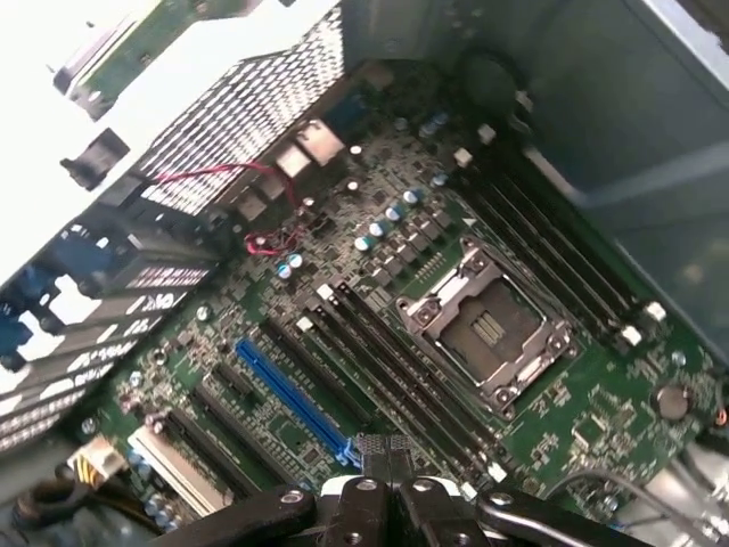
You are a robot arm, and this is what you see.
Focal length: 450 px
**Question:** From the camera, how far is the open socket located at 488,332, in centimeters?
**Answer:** Close to 28.1 cm.

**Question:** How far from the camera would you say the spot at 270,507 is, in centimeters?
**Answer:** It's roughly 9.2 cm from the lens.

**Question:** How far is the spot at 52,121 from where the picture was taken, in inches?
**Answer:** Roughly 11.3 in from the viewpoint.

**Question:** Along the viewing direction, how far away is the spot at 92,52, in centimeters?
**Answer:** About 21.8 cm.

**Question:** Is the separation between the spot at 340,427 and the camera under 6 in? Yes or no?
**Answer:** no

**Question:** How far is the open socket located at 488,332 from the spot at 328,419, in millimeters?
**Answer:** I get 114 mm.

